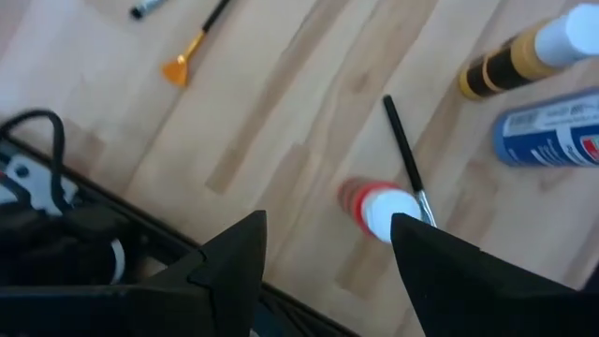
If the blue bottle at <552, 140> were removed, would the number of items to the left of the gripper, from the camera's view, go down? no
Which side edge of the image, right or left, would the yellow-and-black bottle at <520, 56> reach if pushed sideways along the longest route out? left
